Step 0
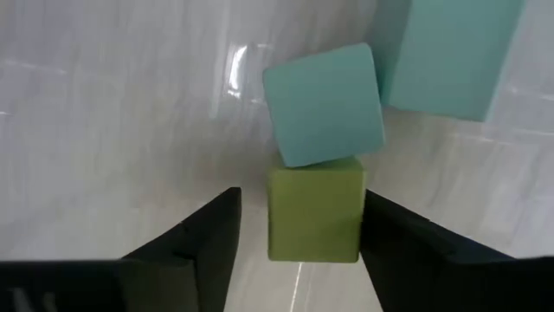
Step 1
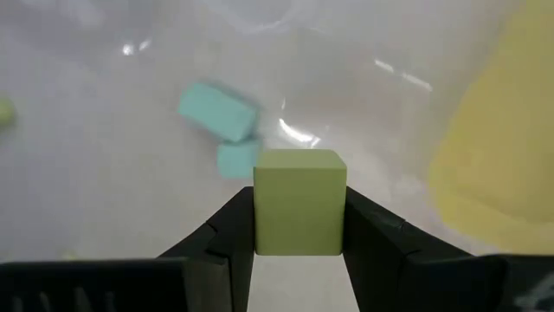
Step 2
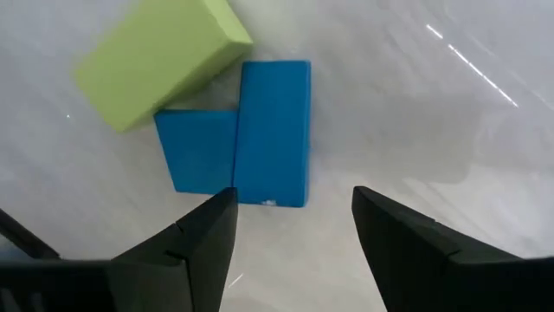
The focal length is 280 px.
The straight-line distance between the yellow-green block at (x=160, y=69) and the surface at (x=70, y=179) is 11.1 cm.
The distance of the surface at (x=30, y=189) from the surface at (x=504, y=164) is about 25.4 cm.
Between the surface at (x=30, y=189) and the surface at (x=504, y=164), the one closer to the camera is the surface at (x=504, y=164).
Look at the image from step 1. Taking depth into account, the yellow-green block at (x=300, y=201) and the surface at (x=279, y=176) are 1.0 cm apart.
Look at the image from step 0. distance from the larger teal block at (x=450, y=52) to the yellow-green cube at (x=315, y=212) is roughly 6.1 cm
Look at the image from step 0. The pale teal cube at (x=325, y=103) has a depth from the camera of 8.4 cm.
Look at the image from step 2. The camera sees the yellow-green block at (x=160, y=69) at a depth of 9.9 cm.
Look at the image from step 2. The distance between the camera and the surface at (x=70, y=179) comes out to 16.3 cm.
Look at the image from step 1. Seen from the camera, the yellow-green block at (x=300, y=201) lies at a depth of 8.9 cm.
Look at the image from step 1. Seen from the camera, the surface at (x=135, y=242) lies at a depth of 33.4 cm.
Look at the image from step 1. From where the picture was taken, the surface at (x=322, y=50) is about 23.9 cm away.
